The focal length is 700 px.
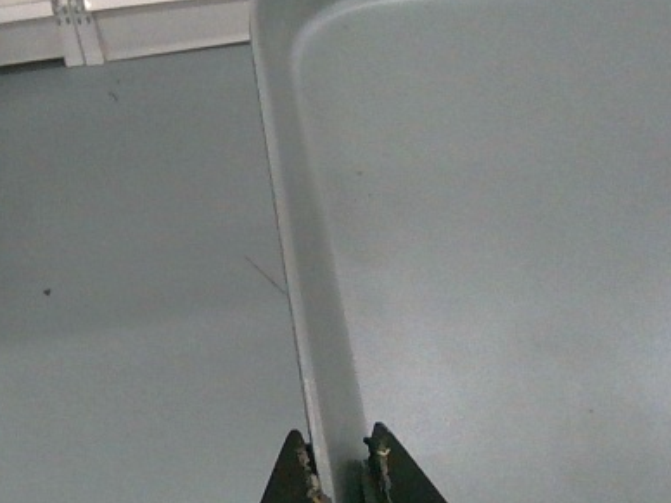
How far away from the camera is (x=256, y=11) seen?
14.3 centimetres

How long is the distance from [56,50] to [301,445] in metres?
1.571

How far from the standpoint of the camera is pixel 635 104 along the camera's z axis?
152 mm

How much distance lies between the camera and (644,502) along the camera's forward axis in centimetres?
10.4

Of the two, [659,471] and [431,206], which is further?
[431,206]

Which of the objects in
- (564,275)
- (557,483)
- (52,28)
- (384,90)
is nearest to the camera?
(557,483)

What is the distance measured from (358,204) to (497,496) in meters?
0.058

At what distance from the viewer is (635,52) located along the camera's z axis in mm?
160

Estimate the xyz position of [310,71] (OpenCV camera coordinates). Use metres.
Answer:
(-0.006, -0.038, 0.151)

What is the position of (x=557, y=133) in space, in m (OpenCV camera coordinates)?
(0.044, -0.024, 0.146)

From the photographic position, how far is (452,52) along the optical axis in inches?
6.18

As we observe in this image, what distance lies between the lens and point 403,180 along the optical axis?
0.137 metres

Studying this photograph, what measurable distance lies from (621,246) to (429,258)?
0.035 meters

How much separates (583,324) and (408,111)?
5.6cm

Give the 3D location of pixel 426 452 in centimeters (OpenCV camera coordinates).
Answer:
(1.4, 3.1, 10.7)

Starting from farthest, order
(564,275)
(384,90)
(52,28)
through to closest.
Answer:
(52,28), (384,90), (564,275)

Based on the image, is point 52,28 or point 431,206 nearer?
point 431,206

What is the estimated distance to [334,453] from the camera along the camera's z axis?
0.088 metres

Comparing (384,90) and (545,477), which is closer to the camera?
(545,477)

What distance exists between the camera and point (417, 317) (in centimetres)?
12.1

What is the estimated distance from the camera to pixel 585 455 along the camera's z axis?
0.353ft

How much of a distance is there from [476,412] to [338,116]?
0.066 meters
